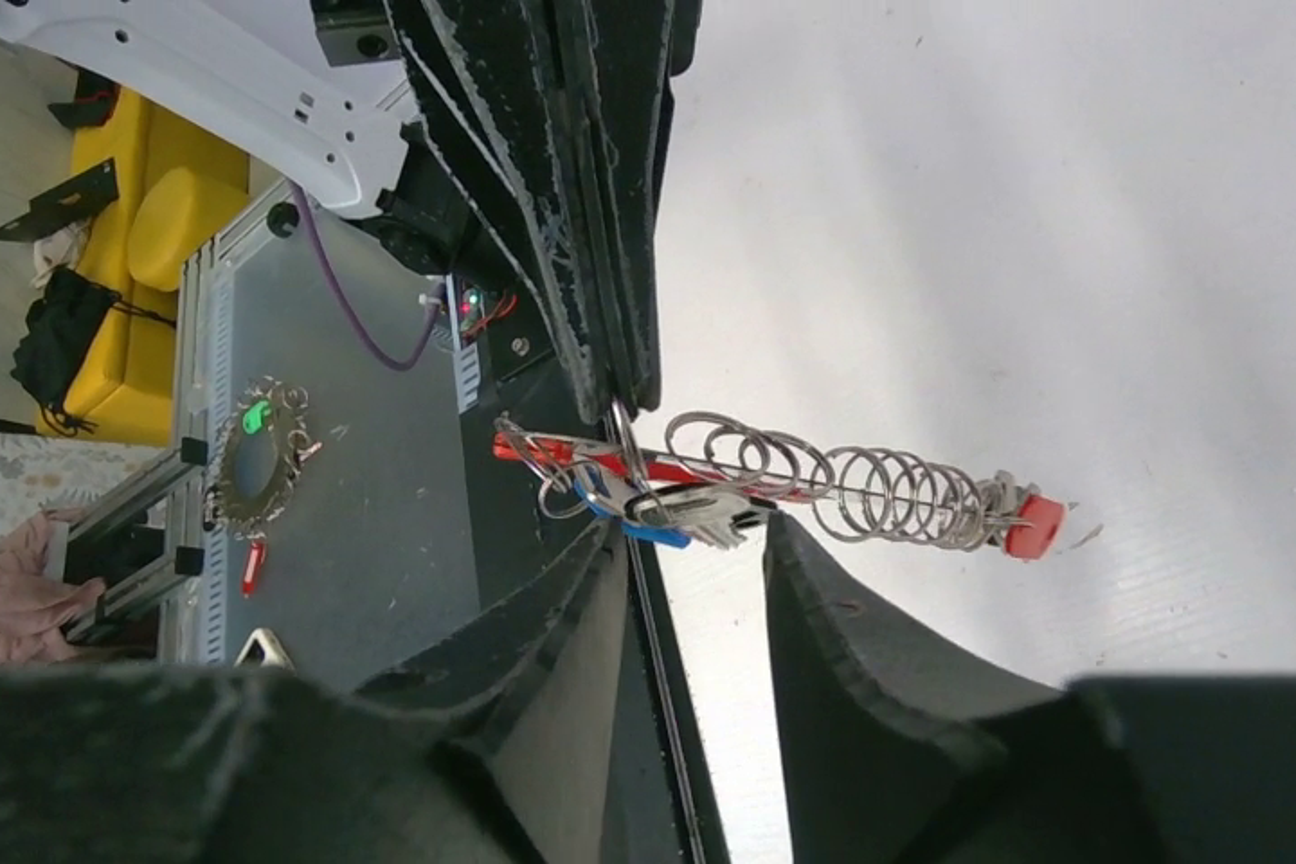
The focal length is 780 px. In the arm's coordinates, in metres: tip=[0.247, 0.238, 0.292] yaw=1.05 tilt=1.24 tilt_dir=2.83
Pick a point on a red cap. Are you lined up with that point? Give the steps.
Red cap: pixel (1026, 548)
Where the gripper would land if lowered vertically: (1001, 621)
Gap right in the image ≈ 0.018 m
Gap up in the image ≈ 0.031 m
Image right, in the arm's axes = (cos(yaw), sin(yaw)) = (cos(1.05), sin(1.05)) = (0.498, 0.867)
Image up, in the arm's axes = (-sin(yaw), cos(yaw)) = (-0.867, 0.498)
Move = gap right × image right + gap up × image up = 0.018 × (0.498, 0.867) + 0.031 × (-0.867, 0.498) = (-0.018, 0.031) m
Goal = tip + move = (0.247, 0.238) + (-0.018, 0.031) = (0.229, 0.269) m
Length of the move = √((-0.018)² + 0.031²) = 0.036 m
Lined up (within 0.02 m)? 0.036 ≥ 0.02, so no
